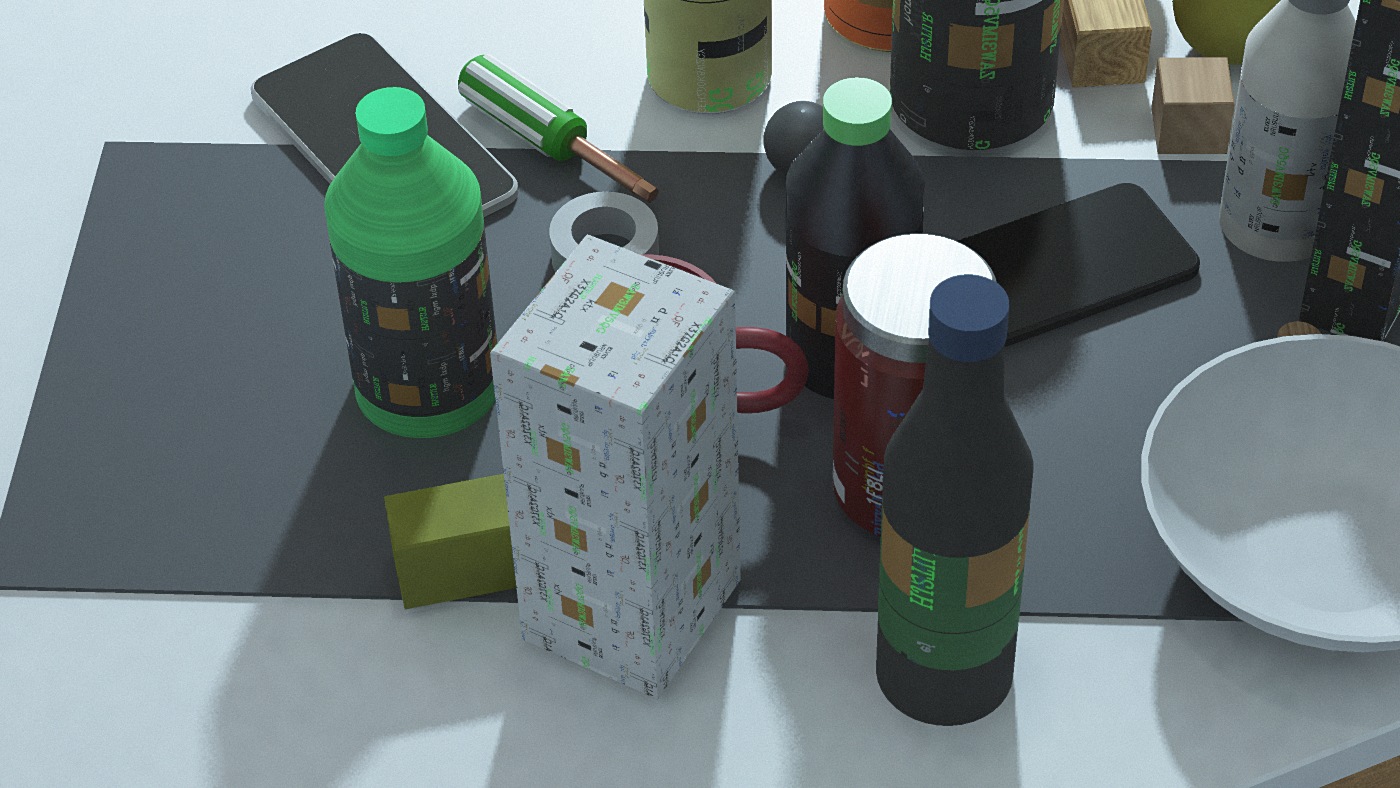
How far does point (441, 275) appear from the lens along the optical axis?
1273 mm

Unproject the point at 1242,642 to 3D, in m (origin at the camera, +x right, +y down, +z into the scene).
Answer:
(0.238, 0.109, 1.259)

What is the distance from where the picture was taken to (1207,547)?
1278mm

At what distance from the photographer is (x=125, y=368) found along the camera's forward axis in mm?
1381

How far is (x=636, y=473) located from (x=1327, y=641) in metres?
0.30

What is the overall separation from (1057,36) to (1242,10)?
0.10 m

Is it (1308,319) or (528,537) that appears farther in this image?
(1308,319)

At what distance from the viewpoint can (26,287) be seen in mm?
1423

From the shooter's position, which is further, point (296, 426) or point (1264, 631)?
point (296, 426)

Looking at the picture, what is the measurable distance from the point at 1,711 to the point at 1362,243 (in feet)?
2.14

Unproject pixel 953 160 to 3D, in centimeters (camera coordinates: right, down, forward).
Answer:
(13.0, -11.9, 146.6)

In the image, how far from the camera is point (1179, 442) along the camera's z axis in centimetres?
129.2

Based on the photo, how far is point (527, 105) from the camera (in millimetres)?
1463

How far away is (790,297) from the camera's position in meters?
1.33

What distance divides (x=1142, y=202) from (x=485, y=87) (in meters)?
0.34

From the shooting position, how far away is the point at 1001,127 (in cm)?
145.3

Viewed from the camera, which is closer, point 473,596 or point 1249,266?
point 473,596
